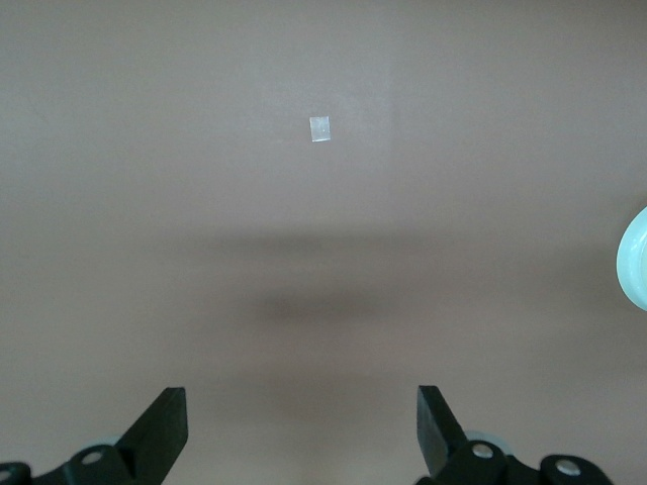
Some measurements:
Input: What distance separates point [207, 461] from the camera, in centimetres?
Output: approximately 59.7 centimetres
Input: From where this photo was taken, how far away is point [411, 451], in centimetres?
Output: approximately 59.8 centimetres
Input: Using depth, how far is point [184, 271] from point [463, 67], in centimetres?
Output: approximately 45.1 centimetres
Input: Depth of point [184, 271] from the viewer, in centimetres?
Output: approximately 53.6 centimetres
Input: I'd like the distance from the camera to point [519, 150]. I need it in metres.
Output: approximately 0.508 metres
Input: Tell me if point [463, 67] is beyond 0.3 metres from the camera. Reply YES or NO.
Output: YES
